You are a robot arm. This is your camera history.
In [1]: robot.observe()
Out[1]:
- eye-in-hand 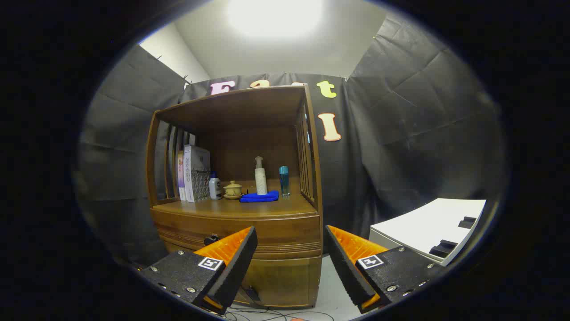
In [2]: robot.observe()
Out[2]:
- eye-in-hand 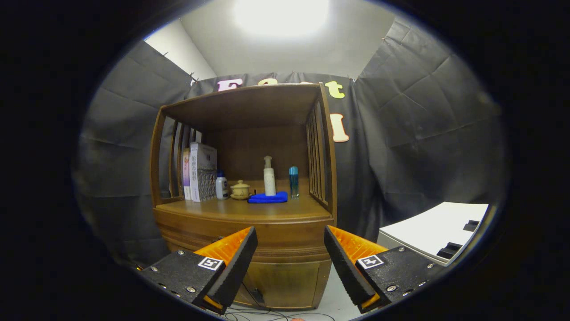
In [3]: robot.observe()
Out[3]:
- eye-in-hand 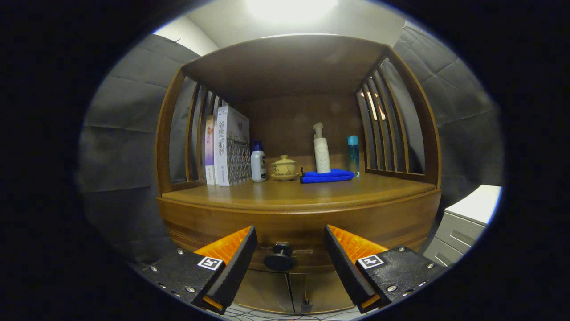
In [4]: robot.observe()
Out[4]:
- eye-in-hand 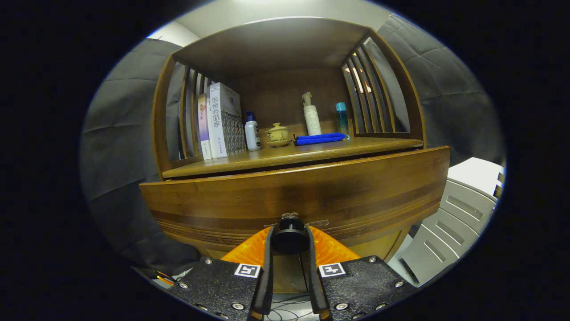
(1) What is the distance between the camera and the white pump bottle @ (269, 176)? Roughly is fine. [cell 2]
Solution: It's about 24 in away.
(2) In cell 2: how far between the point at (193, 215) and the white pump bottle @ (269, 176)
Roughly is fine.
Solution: About 14 in, straight-line.
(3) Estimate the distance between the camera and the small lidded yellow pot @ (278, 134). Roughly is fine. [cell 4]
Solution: About 17 in.
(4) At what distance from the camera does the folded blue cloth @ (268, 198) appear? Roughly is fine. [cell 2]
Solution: 20 in, roughly.
